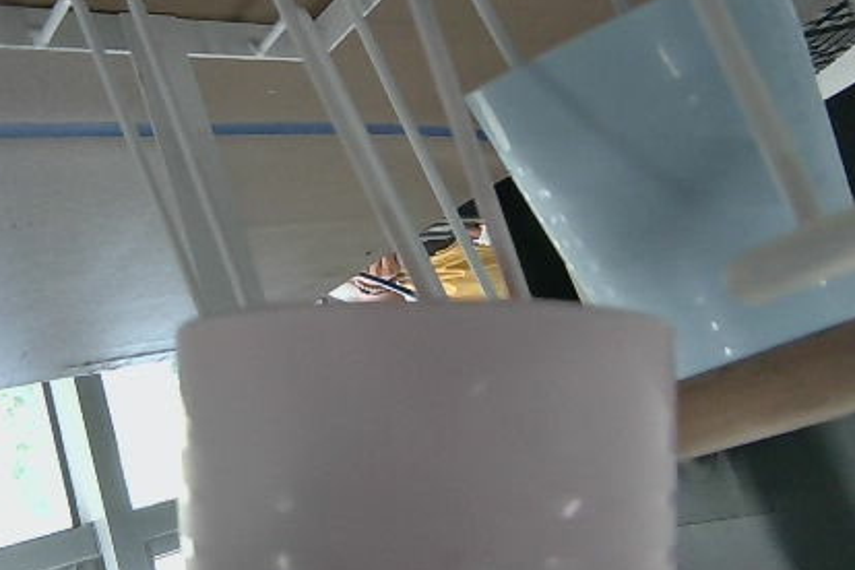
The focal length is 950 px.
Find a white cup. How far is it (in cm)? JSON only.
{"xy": [428, 502], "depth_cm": 9.5}
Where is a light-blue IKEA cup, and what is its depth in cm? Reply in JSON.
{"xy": [622, 137], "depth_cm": 19.9}
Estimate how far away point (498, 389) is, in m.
0.097
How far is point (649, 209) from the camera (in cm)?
20.2
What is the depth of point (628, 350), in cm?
10.6
